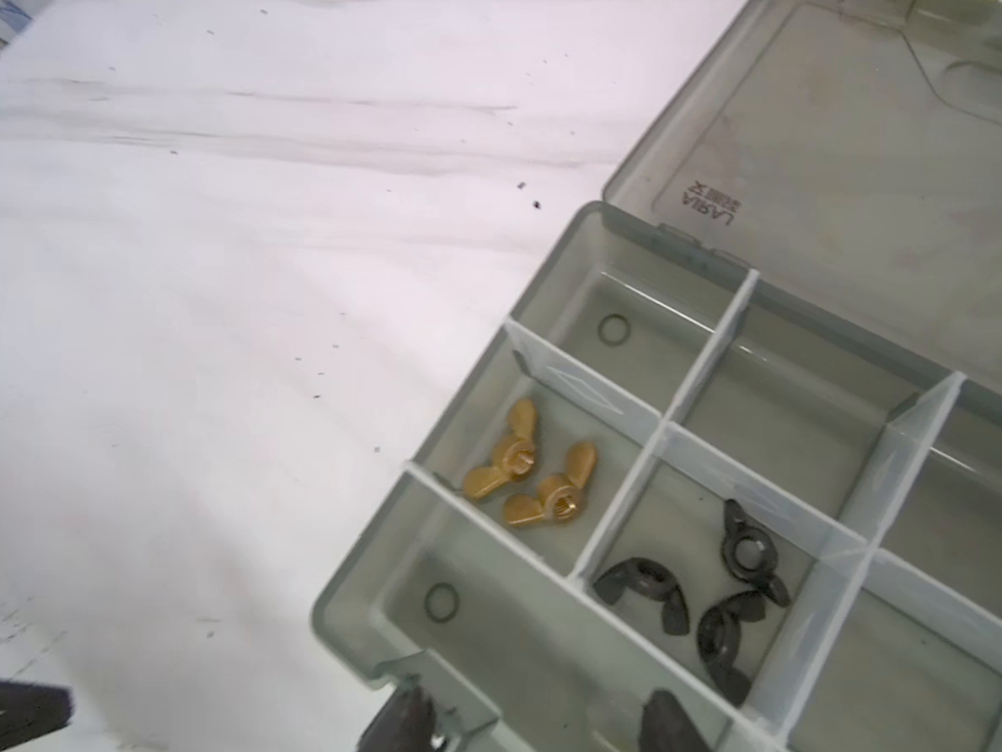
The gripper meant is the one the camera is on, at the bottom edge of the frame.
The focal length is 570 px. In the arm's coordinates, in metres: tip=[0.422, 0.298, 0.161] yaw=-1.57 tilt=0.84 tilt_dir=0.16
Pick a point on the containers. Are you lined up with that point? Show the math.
Containers: pixel (823, 447)
Going straight down, the gripper lands at: (584, 666)
Error right in the picture ≈ 0.104 m
Error up in the picture ≈ 0.079 m
Picture right, in the arm's axes = (cos(yaw), sin(yaw)) = (cos(-1.57), sin(-1.57)) = (0.001, -1.000)
Picture up, in the arm's axes = (-sin(yaw), cos(yaw)) = (1.000, 0.001)
Move = error right × picture right + error up × picture up = 0.104 × (0.001, -1.000) + 0.079 × (1.000, 0.001) = (0.079, -0.104) m
New position = tip + move = (0.422, 0.298) + (0.079, -0.104) = (0.501, 0.194) m
Length of the move = √(0.079² + (-0.104)²) = 0.131 m
Lined up (within 0.02 m)? 0.131 ≥ 0.02, so no
